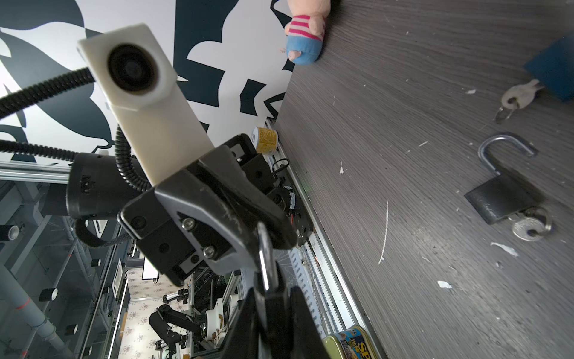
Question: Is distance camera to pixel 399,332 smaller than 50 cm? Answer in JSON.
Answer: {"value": true}

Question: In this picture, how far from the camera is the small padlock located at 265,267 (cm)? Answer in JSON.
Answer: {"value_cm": 7.1}

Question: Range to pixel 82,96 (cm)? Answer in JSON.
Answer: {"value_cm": 50.2}

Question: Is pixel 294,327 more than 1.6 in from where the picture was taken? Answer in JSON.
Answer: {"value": true}

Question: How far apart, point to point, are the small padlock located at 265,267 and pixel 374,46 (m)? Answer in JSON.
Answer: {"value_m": 0.349}

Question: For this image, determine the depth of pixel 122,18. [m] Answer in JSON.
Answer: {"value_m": 0.436}

